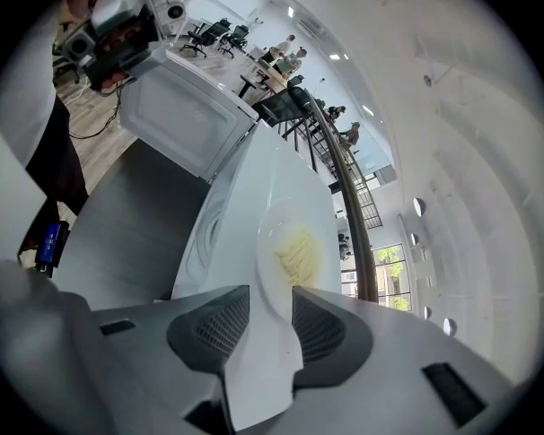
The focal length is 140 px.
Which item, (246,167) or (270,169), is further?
(270,169)

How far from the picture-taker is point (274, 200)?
188mm

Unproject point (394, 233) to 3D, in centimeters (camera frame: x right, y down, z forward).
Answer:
(587.7, 73.8, 525.2)

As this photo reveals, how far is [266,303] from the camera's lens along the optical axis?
0.410ft

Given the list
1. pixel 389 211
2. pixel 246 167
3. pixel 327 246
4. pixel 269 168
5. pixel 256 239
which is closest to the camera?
pixel 256 239

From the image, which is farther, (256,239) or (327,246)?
(327,246)

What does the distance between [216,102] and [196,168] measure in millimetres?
207

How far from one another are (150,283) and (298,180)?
394 millimetres

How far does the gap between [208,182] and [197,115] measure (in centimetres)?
20.3

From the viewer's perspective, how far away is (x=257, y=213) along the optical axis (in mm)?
158

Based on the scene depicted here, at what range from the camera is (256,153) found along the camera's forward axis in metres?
0.195

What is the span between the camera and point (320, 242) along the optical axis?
246mm

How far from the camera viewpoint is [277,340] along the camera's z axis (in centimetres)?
11.6

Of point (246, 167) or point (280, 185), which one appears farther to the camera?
point (280, 185)

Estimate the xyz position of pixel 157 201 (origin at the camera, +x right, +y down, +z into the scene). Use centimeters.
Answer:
(-29.4, -4.3, 28.7)

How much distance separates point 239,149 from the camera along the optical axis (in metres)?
0.294

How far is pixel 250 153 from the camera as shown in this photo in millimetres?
187

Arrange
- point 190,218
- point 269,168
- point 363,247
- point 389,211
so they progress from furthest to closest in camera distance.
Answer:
point 389,211, point 363,247, point 190,218, point 269,168

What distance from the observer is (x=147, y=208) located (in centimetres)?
26.6

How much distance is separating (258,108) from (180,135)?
1.569 metres

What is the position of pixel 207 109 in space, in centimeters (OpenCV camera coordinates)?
(-13.2, -22.5, 22.5)

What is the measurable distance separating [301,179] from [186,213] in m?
0.306

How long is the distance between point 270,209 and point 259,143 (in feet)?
0.385
